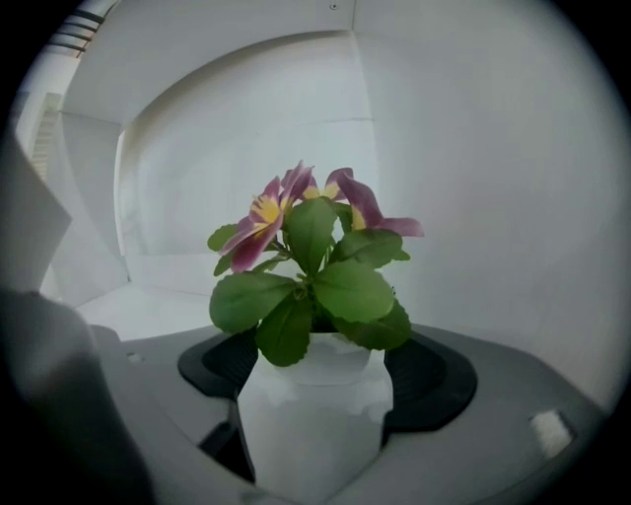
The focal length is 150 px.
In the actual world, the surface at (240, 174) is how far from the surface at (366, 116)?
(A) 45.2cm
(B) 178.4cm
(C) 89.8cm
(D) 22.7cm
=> D
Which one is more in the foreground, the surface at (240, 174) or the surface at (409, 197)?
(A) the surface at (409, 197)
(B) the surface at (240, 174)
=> A
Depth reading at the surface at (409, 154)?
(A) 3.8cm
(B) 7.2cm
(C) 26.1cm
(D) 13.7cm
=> D
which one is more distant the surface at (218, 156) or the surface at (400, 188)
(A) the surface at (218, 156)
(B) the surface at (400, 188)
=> A
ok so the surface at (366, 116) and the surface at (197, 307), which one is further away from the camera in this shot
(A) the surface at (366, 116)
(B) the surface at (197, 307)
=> B
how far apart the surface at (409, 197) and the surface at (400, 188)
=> 1.7cm
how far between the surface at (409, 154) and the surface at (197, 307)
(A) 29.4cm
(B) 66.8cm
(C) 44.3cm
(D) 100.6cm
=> C
